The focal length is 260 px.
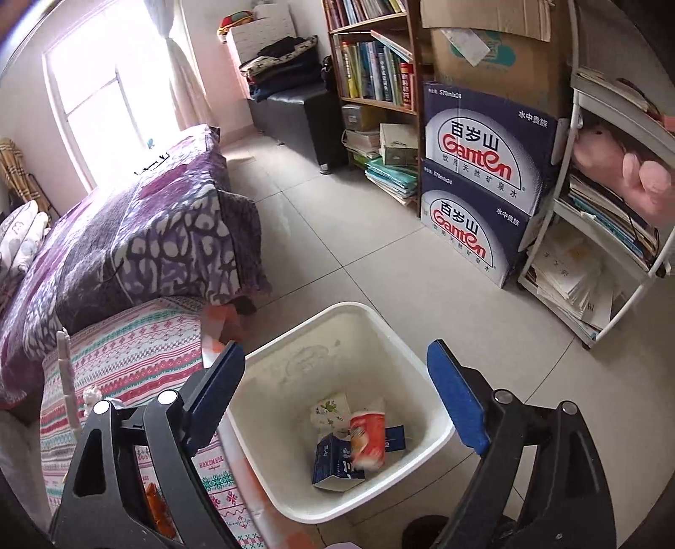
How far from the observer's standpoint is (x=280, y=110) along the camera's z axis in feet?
3.79

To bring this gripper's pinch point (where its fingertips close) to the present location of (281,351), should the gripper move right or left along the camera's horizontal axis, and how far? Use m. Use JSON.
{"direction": "left", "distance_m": 0.074}

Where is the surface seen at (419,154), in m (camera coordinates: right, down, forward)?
(0.239, -0.356, 0.678)

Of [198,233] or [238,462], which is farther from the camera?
[198,233]

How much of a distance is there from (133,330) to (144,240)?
0.18m

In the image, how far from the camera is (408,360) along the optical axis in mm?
278

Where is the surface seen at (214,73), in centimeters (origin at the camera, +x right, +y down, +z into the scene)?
(-105.1, -172.2, 151.6)

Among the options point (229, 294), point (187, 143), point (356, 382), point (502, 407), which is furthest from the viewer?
point (187, 143)

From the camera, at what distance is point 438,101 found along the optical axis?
49.9 centimetres

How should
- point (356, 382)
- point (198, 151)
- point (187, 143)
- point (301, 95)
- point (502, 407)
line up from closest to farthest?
point (502, 407) < point (356, 382) < point (198, 151) < point (187, 143) < point (301, 95)

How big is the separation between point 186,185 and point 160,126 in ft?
6.69

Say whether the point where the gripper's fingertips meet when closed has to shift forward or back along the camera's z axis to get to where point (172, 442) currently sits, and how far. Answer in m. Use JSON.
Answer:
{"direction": "back", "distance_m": 0.081}

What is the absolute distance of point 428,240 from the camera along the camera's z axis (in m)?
0.77

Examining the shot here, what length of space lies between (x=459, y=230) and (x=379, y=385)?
18.90 inches

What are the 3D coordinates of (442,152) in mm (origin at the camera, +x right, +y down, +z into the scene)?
(276, -327, 592)

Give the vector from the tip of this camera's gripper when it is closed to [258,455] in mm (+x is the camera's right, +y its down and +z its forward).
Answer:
(-90, 163, 101)

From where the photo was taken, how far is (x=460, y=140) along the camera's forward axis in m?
0.52

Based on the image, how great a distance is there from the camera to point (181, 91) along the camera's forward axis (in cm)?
143.9

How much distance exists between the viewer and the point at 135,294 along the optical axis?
0.43 m

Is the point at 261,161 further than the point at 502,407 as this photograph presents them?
Yes

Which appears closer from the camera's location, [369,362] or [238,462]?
[238,462]

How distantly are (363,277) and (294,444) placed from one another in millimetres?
460

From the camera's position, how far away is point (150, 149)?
5.729 ft

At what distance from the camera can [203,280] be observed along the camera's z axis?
1.545 feet

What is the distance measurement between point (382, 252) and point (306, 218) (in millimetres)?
336

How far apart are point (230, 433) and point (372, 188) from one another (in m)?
0.98

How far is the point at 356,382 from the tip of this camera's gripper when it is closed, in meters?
0.36
